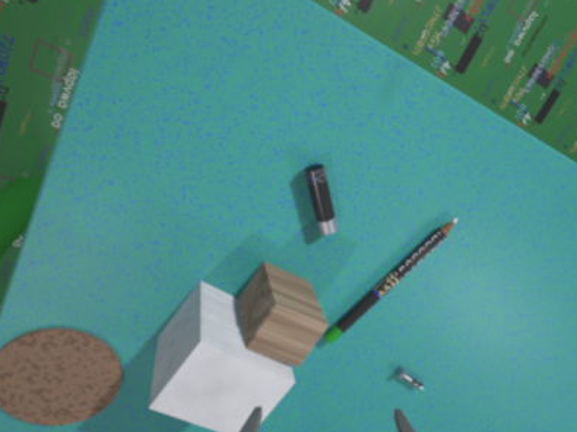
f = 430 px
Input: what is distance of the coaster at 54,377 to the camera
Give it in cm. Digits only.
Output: 32
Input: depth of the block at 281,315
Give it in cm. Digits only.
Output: 28
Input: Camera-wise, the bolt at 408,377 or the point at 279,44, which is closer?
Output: point at 279,44
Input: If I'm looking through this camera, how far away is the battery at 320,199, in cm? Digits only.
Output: 30
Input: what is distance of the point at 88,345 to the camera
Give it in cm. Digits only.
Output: 32
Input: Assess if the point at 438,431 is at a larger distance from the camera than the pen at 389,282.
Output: Yep
